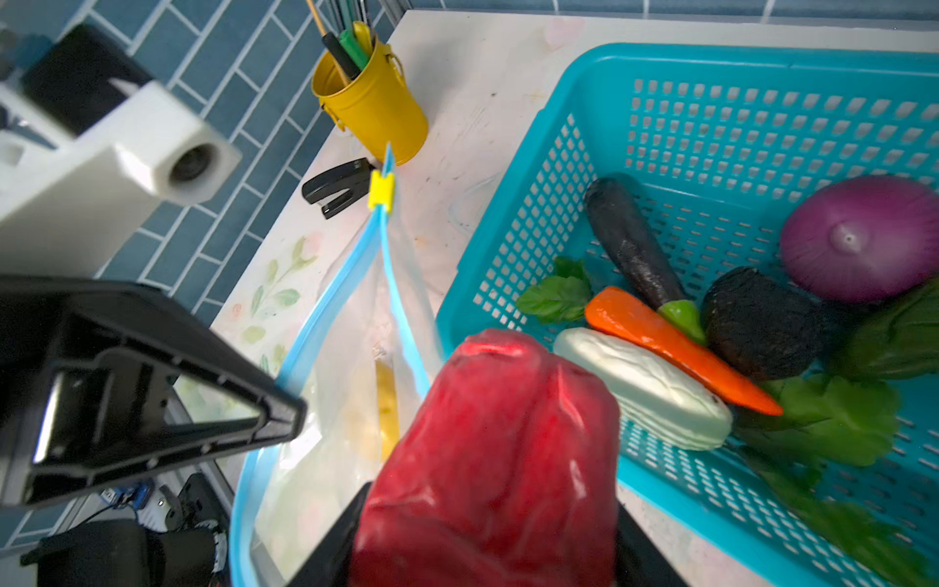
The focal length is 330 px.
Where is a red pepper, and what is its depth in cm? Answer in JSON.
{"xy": [498, 458], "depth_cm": 7.4}
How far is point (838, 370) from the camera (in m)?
0.219
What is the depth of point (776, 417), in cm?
23.3
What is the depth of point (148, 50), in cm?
40.7
